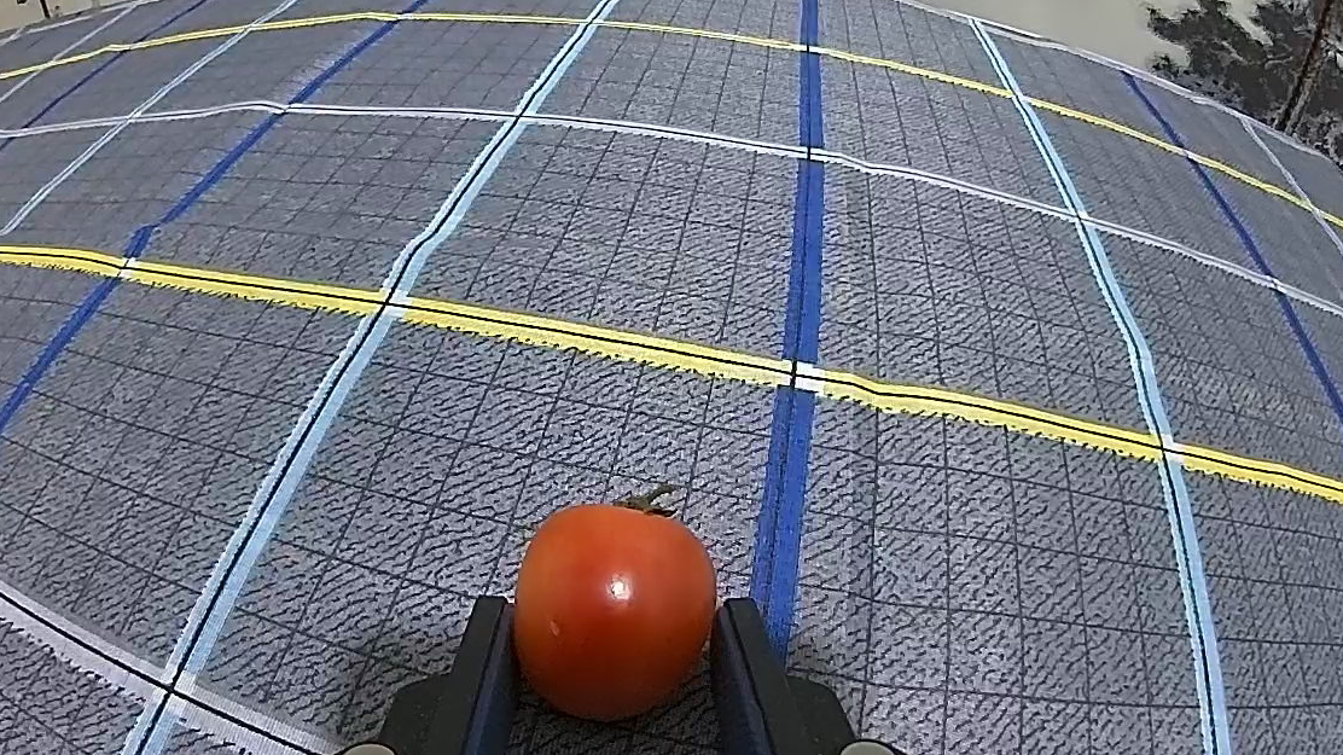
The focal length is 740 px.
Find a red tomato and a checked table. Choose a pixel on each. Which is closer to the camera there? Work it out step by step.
Red tomato: at (615, 627), depth ~ 10.1 cm
Checked table: at (977, 242), depth ~ 20.6 cm
Comparison: 10.1 < 20.6
Closer to the camera: red tomato
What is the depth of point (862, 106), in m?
0.26
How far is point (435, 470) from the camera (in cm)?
15.1
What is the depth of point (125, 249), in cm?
20.7
